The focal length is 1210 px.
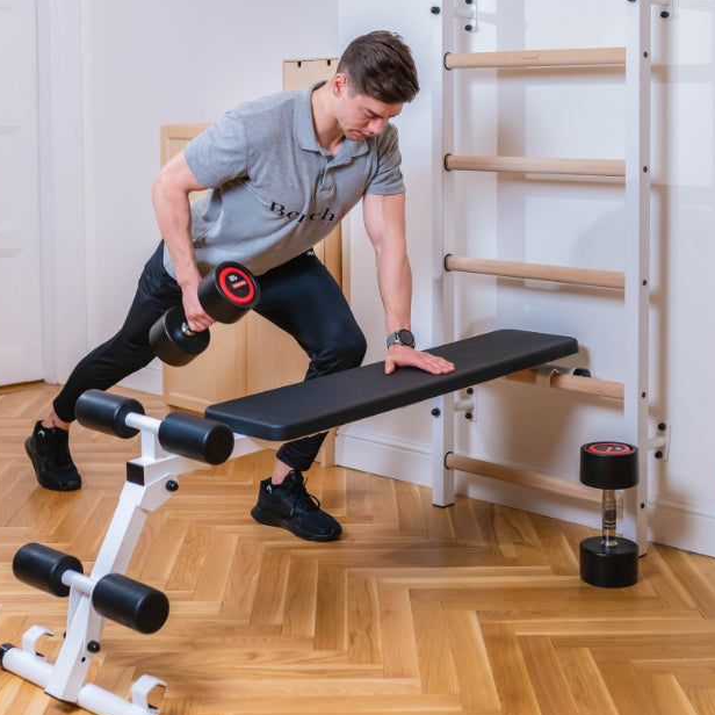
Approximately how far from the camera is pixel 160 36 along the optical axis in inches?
165

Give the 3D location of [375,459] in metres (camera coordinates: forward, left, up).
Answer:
(3.43, -0.05, -0.29)

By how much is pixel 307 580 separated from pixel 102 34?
249 cm

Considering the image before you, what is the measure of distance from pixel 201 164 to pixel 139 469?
2.55ft

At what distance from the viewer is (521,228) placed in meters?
3.00

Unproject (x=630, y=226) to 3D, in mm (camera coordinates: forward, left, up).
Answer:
(2604, -592, 283)

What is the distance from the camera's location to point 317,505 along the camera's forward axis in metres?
2.95

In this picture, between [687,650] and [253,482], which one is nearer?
[687,650]

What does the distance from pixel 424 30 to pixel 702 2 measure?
754 millimetres

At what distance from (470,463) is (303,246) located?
70cm

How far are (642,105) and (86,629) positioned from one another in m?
1.55

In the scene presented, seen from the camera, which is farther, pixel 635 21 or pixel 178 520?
pixel 178 520

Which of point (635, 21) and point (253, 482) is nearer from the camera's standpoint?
point (635, 21)

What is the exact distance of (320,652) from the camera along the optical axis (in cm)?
229

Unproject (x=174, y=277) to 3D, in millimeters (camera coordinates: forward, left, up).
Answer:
(2808, 425, 185)

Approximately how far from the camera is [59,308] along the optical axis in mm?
4463

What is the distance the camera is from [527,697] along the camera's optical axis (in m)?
2.10

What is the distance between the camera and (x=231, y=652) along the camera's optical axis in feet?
7.51

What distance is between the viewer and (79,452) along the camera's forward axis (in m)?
3.66

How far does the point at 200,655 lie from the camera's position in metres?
2.28

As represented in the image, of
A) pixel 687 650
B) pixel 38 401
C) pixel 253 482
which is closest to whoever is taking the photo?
pixel 687 650

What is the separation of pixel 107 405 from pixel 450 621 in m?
0.82

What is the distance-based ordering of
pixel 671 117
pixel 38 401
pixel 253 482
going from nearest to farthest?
pixel 671 117, pixel 253 482, pixel 38 401
